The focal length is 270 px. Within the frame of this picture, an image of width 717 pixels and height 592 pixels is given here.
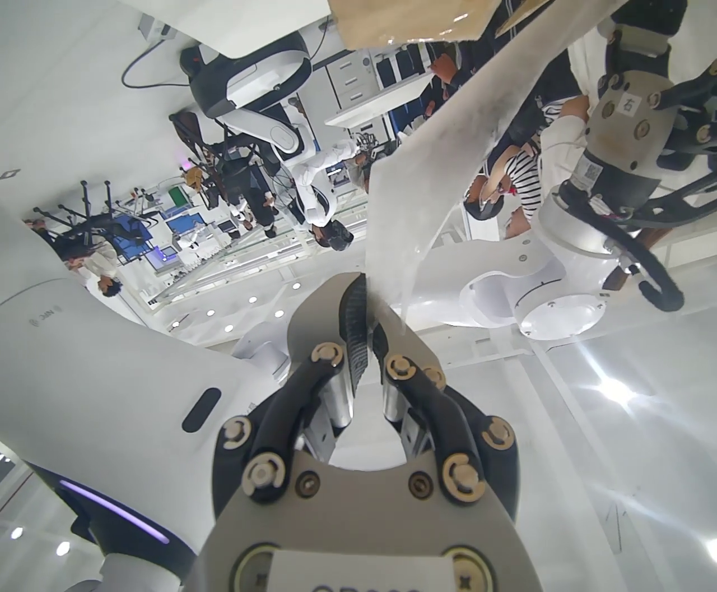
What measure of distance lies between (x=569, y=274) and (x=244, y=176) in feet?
10.110

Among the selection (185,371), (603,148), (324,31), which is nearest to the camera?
(603,148)

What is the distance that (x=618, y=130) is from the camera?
157 millimetres

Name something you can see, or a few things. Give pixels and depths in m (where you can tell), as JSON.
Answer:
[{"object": "tape", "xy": [448, 152]}, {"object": "box", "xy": [410, 19], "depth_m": 0.180}]

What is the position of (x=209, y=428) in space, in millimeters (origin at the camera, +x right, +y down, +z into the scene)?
(-207, 176, 346)

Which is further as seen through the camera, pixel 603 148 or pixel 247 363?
pixel 247 363

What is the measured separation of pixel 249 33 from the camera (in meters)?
0.431

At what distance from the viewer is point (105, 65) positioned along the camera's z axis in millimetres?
1175

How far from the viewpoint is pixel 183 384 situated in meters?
0.368

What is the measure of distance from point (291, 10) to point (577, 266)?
571mm

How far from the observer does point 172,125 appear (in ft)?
7.494

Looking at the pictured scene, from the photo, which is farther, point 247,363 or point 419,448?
point 247,363

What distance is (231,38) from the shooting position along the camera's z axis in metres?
0.421

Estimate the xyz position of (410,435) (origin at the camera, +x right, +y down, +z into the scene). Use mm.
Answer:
(14, 44, 84)

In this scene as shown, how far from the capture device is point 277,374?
51.0cm

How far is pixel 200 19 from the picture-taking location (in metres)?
0.340

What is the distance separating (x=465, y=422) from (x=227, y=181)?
3189 millimetres

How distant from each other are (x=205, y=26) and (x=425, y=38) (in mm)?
369
